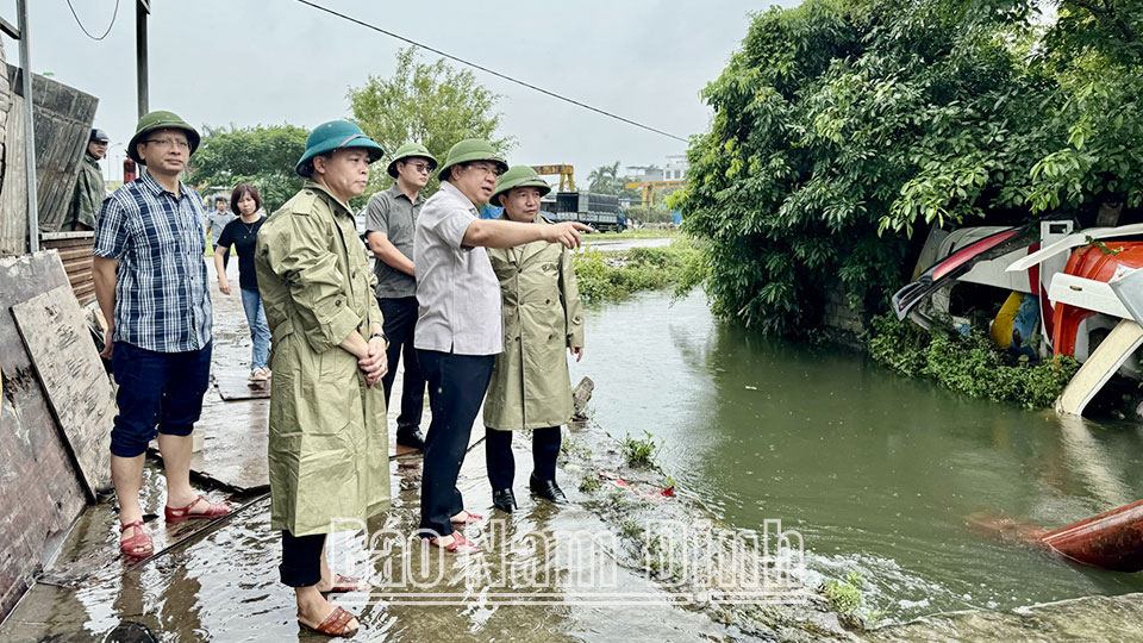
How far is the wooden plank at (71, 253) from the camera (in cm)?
580.1
